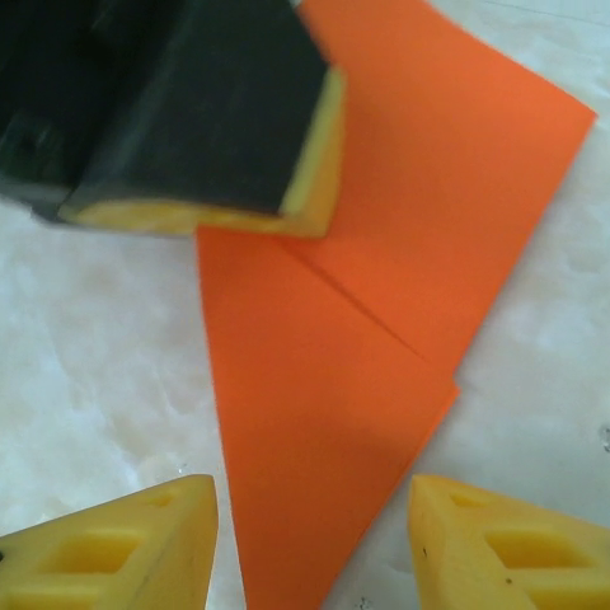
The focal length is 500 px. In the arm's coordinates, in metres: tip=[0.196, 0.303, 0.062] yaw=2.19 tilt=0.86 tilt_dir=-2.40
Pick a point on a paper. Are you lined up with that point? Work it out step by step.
Paper: pixel (323, 381)
Spot straight below the gripper: (337, 506)
Gap right in the picture ≈ -0.003 m
Gap up in the picture ≈ 0.033 m
Picture right, in the arm's axes = (cos(yaw), sin(yaw)) = (cos(2.19), sin(2.19)) = (-0.580, 0.814)
Picture up, in the arm's axes = (-sin(yaw), cos(yaw)) = (-0.814, -0.580)
Move = gap right * picture right + gap up * picture up = -0.003 * (-0.580, 0.814) + 0.033 * (-0.814, -0.580) = (-0.025, -0.022) m
Goal = tip + move = (0.196, 0.303) + (-0.025, -0.022) = (0.171, 0.281) m
Distance to move = sqrt((-0.025)^2 + (-0.022)^2) = 0.033 m
Lined up (within 0.02 m)? 0.033 >= 0.02, so no
